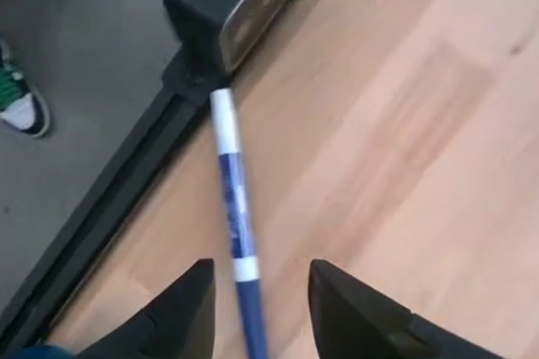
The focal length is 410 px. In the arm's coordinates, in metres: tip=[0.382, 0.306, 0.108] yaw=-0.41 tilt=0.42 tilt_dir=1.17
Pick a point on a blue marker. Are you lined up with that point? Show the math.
Blue marker: at (238, 229)
Where the gripper would land: (247, 272)
Error right in the picture ~ -0.005 m
Error up in the picture ~ 0.021 m
Picture right, in the arm's axes = (cos(yaw), sin(yaw)) = (cos(-0.41), sin(-0.41)) = (0.917, -0.399)
Picture up, in the arm's axes = (-sin(yaw), cos(yaw)) = (0.399, 0.917)
Move = error right * picture right + error up * picture up = -0.005 * (0.917, -0.399) + 0.021 * (0.399, 0.917) = (0.004, 0.021) m
Goal = tip + move = (0.382, 0.306) + (0.004, 0.021) = (0.386, 0.327) m
Distance to move = sqrt(0.004**2 + 0.021**2) = 0.021 m
Lined up (within 0.02 m)? 0.021 >= 0.02, so no
